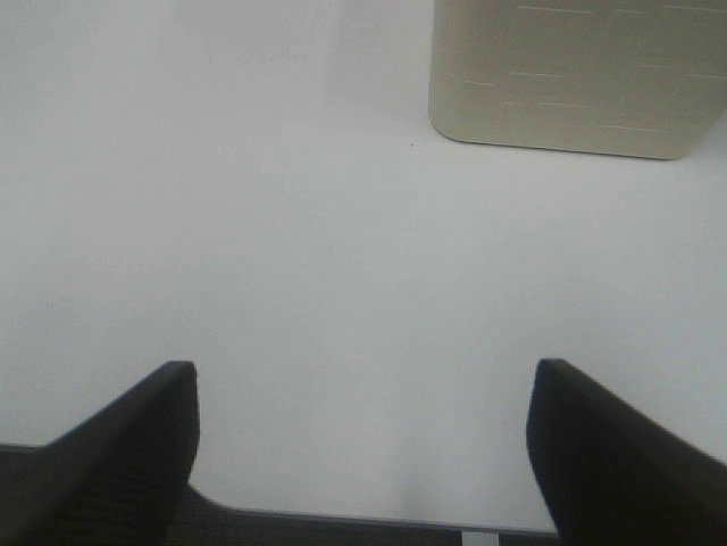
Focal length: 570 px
Is the beige bin seen at column 568, row 80 or is point column 22, row 444 the farther one from the camera? the beige bin seen at column 568, row 80
Tell me the distance between the camera and point column 705, row 364. A rough figure will do. Don't use digits. thirty-six centimetres
camera to point column 163, row 47 distance pls
A rough figure will do. Don't use digits. fifty-one centimetres
In three-dimensional space, how far apart are the beige bin seen at column 568, row 80 and point column 550, row 462? A rough figure will do. Don't use digits. thirty-four centimetres
